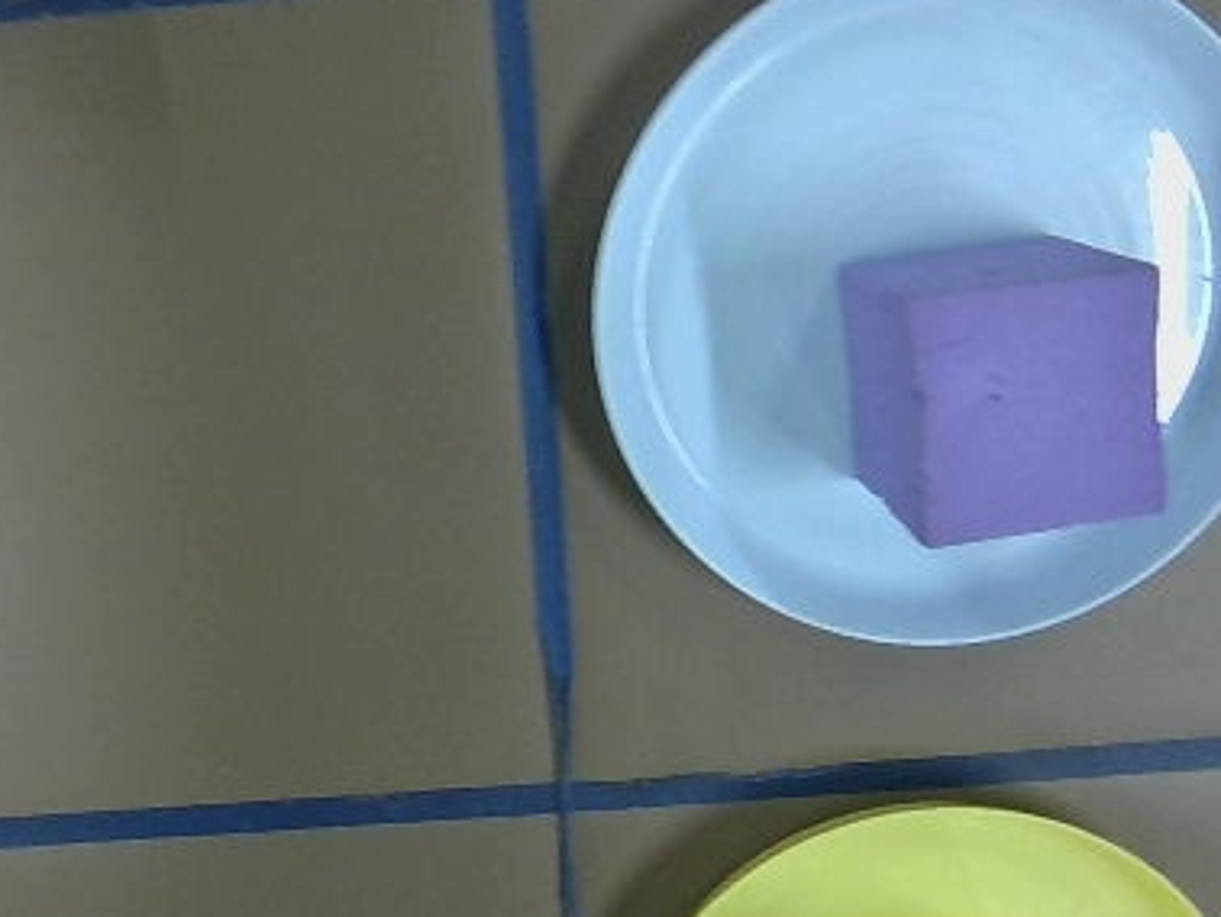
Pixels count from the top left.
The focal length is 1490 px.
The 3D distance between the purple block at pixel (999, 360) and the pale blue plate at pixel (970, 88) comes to 8.4 centimeters.
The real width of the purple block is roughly 7.7 centimeters.
